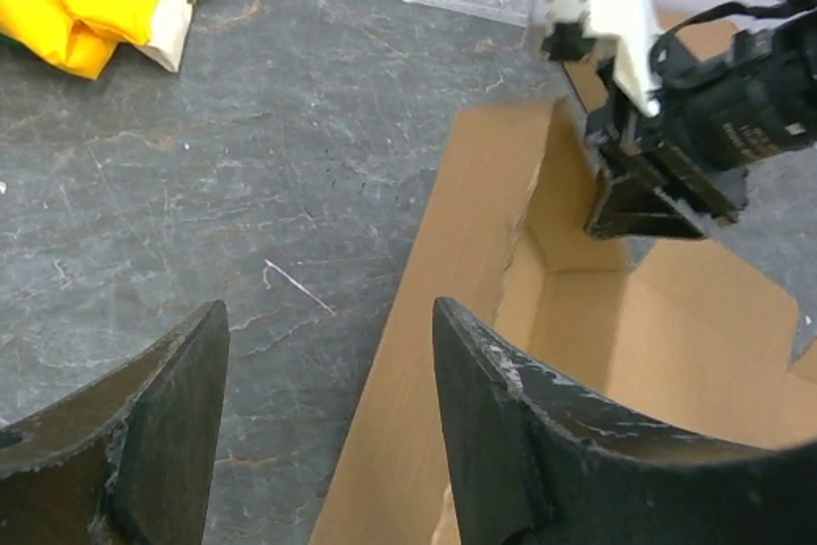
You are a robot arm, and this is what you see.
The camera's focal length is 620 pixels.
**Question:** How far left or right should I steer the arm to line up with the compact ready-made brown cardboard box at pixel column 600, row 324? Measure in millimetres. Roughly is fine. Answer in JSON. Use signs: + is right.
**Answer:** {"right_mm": 194}

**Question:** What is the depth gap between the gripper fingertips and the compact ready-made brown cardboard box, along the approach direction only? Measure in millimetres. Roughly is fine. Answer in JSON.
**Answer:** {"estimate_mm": 148}

